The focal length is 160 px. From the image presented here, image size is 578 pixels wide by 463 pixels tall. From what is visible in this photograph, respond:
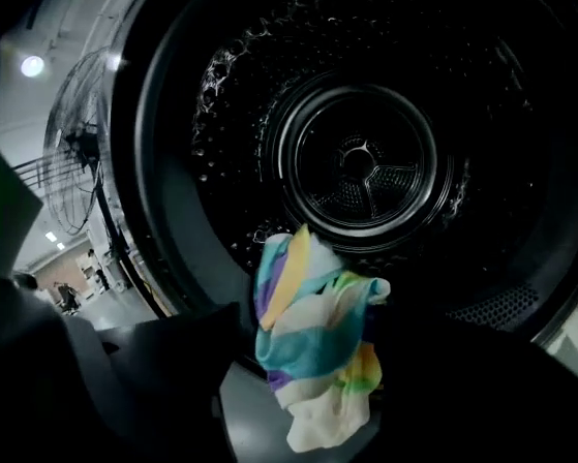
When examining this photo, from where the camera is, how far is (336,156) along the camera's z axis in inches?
17.78

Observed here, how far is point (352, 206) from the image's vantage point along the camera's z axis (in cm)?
47.6

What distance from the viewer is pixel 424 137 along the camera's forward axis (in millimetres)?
310

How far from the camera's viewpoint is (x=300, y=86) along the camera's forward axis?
0.362 meters

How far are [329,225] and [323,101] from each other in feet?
1.321

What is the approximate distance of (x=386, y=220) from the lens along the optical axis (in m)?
0.431

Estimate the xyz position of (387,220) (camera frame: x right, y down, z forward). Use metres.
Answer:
(0.304, -0.034, 0.429)

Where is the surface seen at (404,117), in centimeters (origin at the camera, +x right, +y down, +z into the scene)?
(32.5, -33.3, 31.7)

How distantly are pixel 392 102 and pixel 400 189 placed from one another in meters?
0.264

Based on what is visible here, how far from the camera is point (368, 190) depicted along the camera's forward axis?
44.3cm

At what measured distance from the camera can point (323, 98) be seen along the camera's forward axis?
0.387m

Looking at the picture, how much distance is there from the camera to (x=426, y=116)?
10.60 inches

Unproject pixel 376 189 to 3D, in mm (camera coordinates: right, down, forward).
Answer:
(272, -132, 432)

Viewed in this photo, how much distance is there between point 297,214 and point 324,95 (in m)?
0.391

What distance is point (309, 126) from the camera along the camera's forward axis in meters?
0.438
